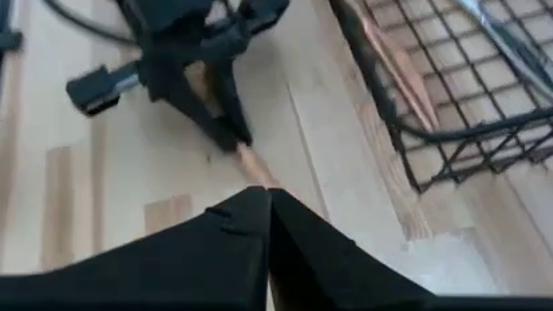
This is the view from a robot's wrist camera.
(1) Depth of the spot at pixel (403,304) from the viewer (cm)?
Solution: Around 4.5 centimetres.
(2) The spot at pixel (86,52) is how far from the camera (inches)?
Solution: Around 16.2 inches.
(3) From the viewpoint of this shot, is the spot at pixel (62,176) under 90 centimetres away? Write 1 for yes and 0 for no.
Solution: 1
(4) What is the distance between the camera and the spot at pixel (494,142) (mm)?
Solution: Around 324 millimetres.
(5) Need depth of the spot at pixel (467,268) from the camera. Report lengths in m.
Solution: Around 0.289 metres.
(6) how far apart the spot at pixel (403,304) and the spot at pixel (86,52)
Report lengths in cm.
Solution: Around 43.5 centimetres.
